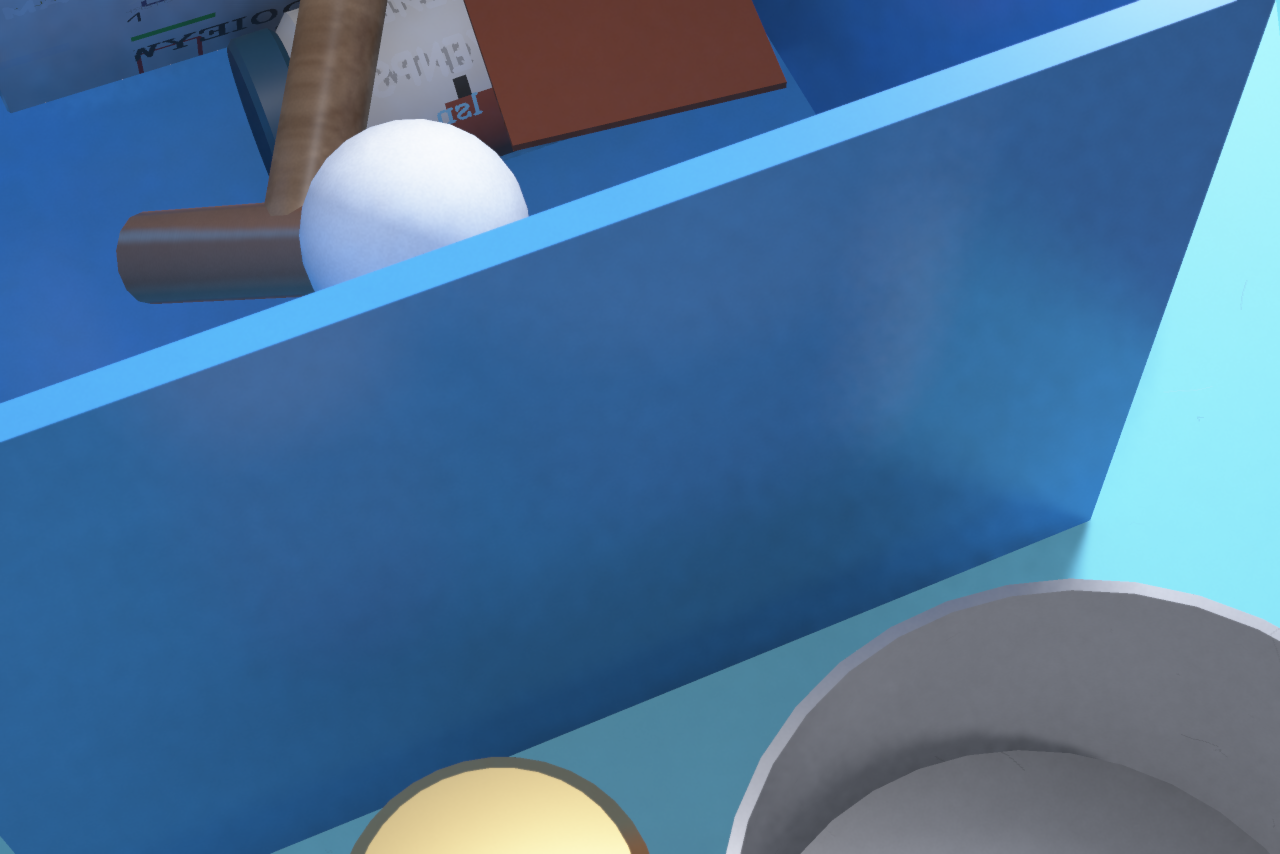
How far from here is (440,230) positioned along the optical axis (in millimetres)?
477

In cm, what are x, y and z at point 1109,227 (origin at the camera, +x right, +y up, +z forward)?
(10.4, 4.4, 44.9)

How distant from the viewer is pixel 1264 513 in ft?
1.922

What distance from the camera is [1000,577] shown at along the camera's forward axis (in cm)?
57.7

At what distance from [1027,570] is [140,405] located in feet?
0.984

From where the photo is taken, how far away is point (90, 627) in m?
0.410

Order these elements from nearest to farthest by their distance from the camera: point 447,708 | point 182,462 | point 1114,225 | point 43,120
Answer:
1. point 182,462
2. point 1114,225
3. point 447,708
4. point 43,120

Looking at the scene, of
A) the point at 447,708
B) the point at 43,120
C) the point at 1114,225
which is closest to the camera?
the point at 1114,225

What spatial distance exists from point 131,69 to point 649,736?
261 mm

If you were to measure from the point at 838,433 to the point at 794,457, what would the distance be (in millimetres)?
12

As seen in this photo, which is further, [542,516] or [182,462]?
[542,516]

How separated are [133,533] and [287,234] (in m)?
0.181

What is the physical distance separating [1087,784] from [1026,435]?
0.319 ft

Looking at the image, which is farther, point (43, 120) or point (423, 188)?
point (43, 120)

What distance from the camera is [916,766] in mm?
541

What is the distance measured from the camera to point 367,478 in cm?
40.7

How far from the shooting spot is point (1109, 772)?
542 mm

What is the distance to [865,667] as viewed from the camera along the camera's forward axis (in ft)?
1.525

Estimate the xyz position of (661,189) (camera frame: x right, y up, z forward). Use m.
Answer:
(0.004, 0.044, 0.375)

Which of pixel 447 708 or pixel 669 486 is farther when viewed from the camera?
pixel 447 708

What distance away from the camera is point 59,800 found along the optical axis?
46.6 centimetres

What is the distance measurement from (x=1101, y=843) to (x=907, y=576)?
8.8 cm

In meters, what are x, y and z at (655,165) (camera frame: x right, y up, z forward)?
(0.005, 0.084, 0.652)
